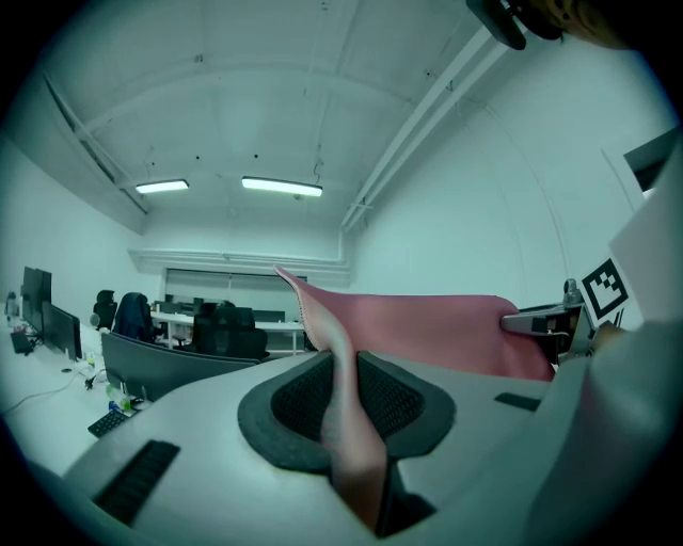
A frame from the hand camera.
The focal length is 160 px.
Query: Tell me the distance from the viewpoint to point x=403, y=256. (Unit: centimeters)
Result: It's about 201.5 cm away.
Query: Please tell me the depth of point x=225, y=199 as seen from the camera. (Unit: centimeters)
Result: Point x=225, y=199 sits about 283.7 cm away.
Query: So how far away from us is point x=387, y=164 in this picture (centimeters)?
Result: 197.8 cm.
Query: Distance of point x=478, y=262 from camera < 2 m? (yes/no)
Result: Yes.
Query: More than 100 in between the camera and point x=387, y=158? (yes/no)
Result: No.
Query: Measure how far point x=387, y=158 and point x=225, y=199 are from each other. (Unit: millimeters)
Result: Close to 3268 mm.
